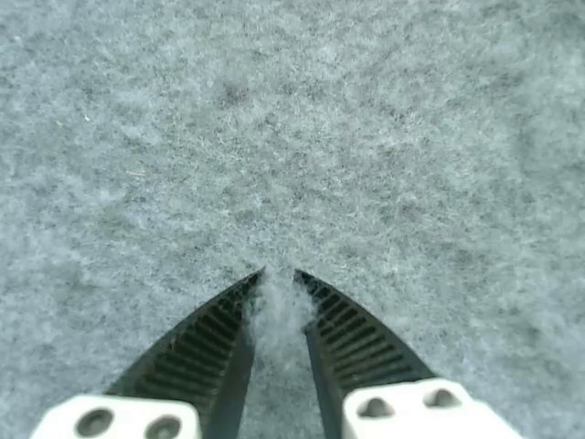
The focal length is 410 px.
<question>Where along the depth axis is pixel <67, 208>, counting from the camera?</question>
<answer>about 14.3cm</answer>
<question>What is the direct line distance between pixel <573, 399> and pixel <214, 256>?</question>
<answer>about 12.8cm</answer>
<question>I'm checking: pixel <573, 399> further than 6.1cm from the camera? Answer yes or no.</question>
<answer>yes</answer>
<question>What is the distance between the camera and pixel <154, 287>?</question>
<answer>about 14.0cm</answer>
<question>What's the depth to pixel <499, 226>?</question>
<answer>about 14.0cm</answer>
<question>Pixel <214, 256> is how far from the camera?</question>
<answer>about 14.1cm</answer>
<question>Not the pixel distance, the real one: how far is pixel <154, 287> from pixel <120, 278>?</question>
<answer>about 1.2cm</answer>
